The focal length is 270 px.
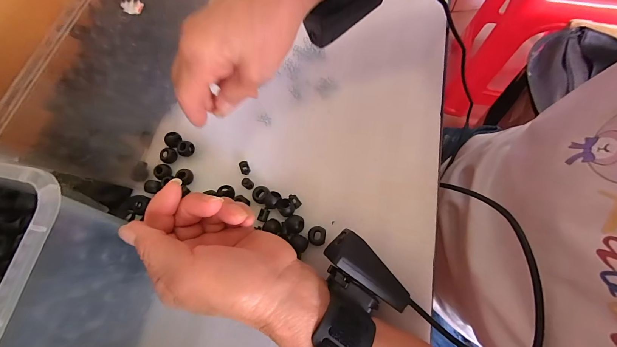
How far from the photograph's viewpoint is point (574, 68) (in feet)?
2.483

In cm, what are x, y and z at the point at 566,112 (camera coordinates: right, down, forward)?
(26.2, -6.2, 27.4)

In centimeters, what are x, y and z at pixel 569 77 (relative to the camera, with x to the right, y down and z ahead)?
(72.5, -26.6, 75.1)

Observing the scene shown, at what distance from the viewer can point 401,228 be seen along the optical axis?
0.915 feet

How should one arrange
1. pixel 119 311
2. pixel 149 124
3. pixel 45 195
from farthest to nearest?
pixel 149 124
pixel 119 311
pixel 45 195

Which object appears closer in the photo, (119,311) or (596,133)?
(596,133)

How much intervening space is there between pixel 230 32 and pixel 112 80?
0.282 metres

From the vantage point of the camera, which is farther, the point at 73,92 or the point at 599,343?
the point at 73,92

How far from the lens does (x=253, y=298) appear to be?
176 mm

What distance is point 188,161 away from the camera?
0.334 meters

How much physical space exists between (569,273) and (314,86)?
0.989 ft

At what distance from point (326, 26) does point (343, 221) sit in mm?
191

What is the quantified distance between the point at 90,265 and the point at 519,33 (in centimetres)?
143.2

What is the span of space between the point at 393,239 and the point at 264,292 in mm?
152

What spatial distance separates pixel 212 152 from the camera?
334mm

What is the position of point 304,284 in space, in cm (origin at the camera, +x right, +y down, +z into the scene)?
(-0.3, 8.0, 19.6)

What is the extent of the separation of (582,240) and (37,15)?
0.756m

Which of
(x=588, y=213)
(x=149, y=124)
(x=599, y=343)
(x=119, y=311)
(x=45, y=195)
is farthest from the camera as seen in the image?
(x=149, y=124)

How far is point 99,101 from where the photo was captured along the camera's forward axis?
1.221ft

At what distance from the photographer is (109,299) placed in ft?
0.731

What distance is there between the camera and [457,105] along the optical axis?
1553 millimetres

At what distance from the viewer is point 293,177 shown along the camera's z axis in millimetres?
311

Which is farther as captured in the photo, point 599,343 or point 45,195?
point 599,343
